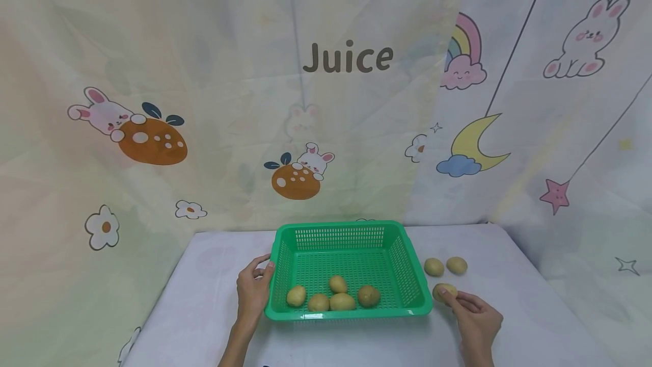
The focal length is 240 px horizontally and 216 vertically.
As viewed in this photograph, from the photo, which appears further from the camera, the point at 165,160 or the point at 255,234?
the point at 255,234

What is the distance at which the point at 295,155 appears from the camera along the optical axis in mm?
590

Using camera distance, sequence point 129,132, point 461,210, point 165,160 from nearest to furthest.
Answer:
point 129,132 < point 165,160 < point 461,210

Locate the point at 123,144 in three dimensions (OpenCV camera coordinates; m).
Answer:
(-0.429, -0.092, 0.507)

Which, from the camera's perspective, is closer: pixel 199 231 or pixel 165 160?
pixel 165 160

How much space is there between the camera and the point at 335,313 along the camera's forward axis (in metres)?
0.544

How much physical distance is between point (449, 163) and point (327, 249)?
17.13 inches

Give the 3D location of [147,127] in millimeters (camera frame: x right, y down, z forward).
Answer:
(-373, -131, 502)

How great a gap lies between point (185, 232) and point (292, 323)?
0.437 metres

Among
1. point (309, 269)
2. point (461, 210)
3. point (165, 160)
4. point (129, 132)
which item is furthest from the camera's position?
point (461, 210)

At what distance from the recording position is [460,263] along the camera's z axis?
2.053 ft

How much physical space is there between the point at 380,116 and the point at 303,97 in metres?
0.172

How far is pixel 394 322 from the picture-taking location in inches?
21.46

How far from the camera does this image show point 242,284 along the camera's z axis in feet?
1.657

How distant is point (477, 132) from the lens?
55.7cm

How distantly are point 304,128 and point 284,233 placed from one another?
12.38 inches

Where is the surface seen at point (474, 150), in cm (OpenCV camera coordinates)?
(36.9, -9.0, 58.6)

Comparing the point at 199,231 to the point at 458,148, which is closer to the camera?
the point at 458,148

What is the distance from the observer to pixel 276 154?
1.920 feet

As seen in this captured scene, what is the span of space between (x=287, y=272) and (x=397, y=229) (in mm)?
317

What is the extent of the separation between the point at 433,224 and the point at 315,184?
0.461 m

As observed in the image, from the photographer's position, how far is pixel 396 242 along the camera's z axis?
0.638 meters

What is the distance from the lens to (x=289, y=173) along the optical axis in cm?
62.5
